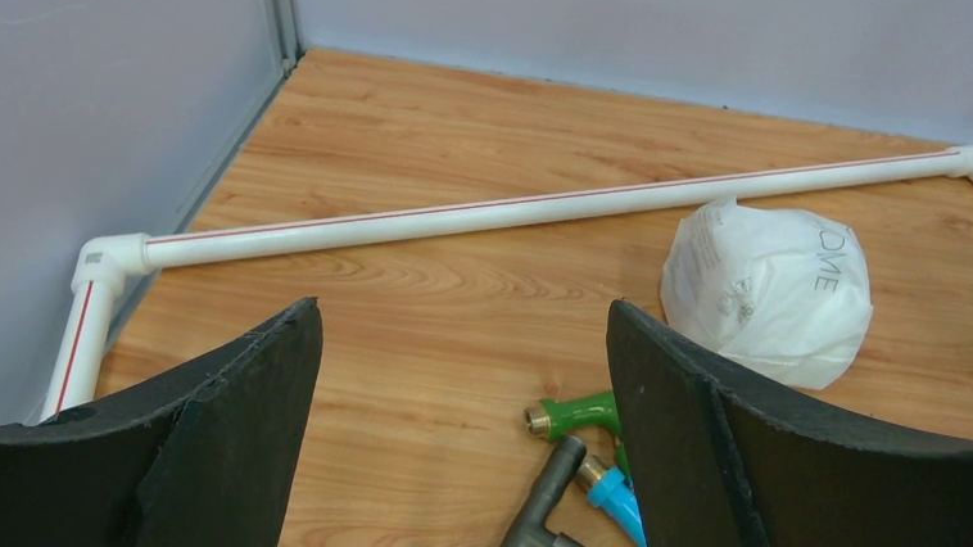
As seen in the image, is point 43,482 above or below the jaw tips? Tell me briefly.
Point 43,482 appears below the jaw tips in the image.
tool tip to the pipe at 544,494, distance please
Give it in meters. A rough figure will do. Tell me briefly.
That's about 0.24 metres.
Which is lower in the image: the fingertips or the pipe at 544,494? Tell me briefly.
In the image, the pipe at 544,494 appears lower than the fingertips.
